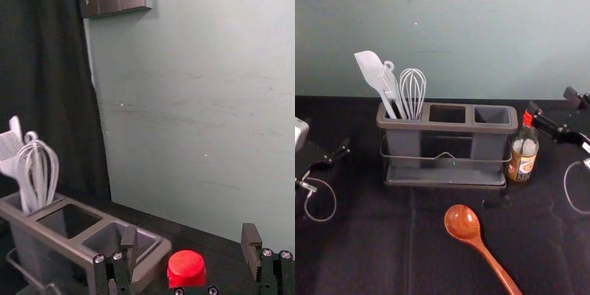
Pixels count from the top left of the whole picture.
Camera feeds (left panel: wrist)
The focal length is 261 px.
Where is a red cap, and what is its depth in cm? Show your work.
Position in the image: (185, 268)
Edge pixels: (168, 269), (204, 267)
Apparent span = √((204 - 168)² + (269 - 267)²) = 36 px
Actual span ≈ 2.8 cm
Depth = focal length · actual span / apparent span = 261 · 2.8 / 36 = 20.3 cm
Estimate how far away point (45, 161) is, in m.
0.326
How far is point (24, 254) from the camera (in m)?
0.330
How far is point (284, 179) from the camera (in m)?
0.707
